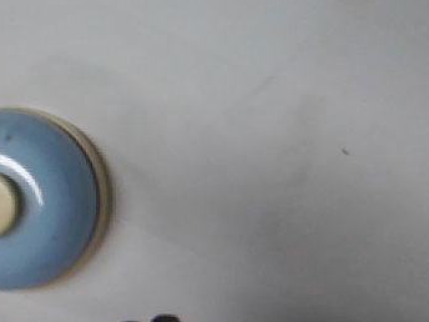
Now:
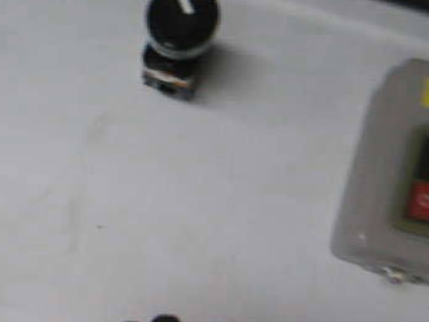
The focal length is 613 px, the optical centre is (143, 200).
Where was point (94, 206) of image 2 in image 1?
[338, 113]
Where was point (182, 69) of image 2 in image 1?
out of view
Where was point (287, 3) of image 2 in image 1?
out of view
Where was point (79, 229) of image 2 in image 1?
[311, 146]
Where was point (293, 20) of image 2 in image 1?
out of view
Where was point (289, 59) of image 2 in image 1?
out of view
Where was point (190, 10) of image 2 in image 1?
out of view
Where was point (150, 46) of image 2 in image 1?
out of view
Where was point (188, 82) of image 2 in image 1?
out of view
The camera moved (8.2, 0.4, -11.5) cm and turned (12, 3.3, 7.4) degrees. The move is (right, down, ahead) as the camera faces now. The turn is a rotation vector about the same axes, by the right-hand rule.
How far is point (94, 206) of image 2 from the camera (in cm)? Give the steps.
Same point in image 1: (338, 113)
Lens distortion: small
With the camera's turn undone = (338, 113) rotated by (-12, -3.3, -7.4) degrees = (294, 221)
Parallax in x = 294 - 94 = 200 px
Pixels from centre = 294 - 143 = 151 px
Depth = (focal length * move right - pixels from centre * move ahead) / parallax = (613 * 8.2 - 151 * (-11.5)) / 200 = (5026.6 - (-1736.5)) / 200 = 6763.1 / 200 = 33.8 cm
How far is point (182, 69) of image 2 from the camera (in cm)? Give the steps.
Same point in image 1: out of view, so can't triangulate
Estimated depth: about 30.9 cm
